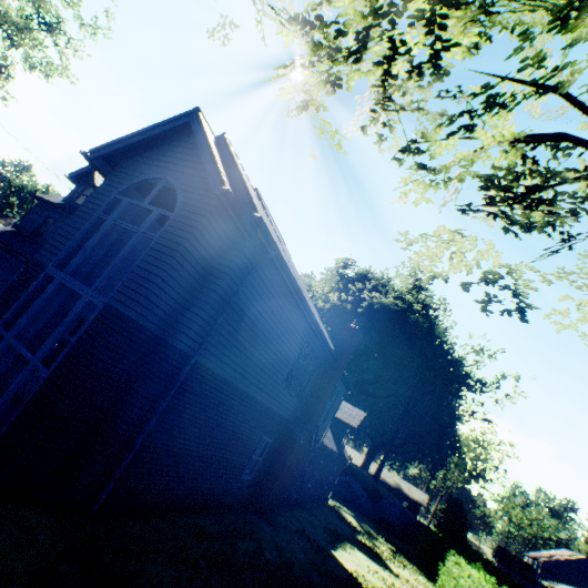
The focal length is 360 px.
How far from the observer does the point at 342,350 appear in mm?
16807

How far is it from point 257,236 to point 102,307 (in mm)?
3828

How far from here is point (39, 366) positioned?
7.01 meters

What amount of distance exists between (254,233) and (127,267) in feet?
19.1

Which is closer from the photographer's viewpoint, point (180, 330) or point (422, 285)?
point (180, 330)

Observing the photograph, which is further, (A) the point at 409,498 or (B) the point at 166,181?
(A) the point at 409,498

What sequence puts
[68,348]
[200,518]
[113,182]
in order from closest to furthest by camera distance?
[68,348]
[113,182]
[200,518]

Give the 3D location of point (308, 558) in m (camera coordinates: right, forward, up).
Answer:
(0.49, 13.18, -9.31)

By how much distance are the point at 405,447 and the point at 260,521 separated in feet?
209

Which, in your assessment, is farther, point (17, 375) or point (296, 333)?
point (296, 333)

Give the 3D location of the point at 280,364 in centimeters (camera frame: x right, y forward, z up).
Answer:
(-51, 1251, -241)

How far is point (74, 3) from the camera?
2166cm

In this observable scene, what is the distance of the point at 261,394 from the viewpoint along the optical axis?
39.6ft

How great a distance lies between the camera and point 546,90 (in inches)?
80.2

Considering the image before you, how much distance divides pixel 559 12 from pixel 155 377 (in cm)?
785

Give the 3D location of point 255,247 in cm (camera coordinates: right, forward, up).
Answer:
(-98, 888, 119)

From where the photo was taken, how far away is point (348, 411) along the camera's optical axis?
27497 mm

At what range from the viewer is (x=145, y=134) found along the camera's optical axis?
917cm

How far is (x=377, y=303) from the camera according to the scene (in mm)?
48977

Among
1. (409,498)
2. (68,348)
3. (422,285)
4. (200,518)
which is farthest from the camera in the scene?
(409,498)

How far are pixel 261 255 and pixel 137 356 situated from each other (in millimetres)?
3815

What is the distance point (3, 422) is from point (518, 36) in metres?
11.3

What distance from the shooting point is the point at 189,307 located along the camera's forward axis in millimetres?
8149
